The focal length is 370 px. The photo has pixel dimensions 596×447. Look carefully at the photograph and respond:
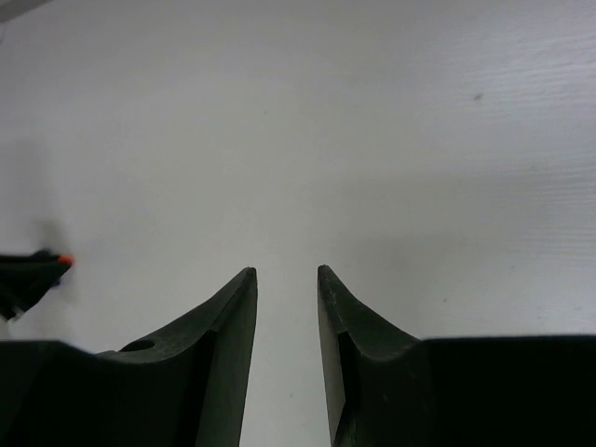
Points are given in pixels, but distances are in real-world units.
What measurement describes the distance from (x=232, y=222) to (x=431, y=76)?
0.228 meters

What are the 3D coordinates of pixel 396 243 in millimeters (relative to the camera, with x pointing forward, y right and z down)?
(304, 80, 14)

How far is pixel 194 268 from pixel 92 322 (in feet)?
0.855

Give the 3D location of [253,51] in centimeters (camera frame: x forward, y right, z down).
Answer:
(32.7, -4.1, -15.6)

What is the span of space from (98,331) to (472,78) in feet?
1.941

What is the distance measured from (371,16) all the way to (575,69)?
5.53 inches

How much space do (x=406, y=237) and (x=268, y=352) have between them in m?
0.202

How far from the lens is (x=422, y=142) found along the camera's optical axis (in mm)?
277

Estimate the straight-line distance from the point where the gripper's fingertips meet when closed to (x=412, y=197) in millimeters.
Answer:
174

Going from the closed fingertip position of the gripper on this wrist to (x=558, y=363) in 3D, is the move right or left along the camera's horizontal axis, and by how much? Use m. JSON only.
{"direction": "right", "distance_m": 0.028}

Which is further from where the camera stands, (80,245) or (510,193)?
(80,245)

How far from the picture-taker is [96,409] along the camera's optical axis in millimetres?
40

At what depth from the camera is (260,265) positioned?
0.378 metres

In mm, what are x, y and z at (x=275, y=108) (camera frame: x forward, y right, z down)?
(330, -22, -105)

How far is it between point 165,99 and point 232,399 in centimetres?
36.8

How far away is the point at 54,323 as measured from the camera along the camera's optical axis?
62.4 centimetres

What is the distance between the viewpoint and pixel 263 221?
0.363 m

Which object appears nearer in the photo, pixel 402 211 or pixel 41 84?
pixel 402 211

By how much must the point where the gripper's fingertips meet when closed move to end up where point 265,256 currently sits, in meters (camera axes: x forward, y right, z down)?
(0.223, -0.029, 0.011)

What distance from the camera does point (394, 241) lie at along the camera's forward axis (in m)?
0.304

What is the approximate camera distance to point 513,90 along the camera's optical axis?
0.242 metres

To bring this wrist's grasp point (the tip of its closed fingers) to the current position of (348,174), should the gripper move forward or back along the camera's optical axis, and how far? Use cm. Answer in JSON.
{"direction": "forward", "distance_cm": 16.1}

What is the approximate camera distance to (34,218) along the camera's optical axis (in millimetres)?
577

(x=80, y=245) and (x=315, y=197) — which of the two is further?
(x=80, y=245)

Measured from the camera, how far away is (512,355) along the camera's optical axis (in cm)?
3.3

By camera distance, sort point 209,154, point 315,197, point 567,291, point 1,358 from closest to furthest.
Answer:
1. point 1,358
2. point 567,291
3. point 315,197
4. point 209,154

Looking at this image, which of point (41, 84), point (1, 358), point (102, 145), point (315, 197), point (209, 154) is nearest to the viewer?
point (1, 358)
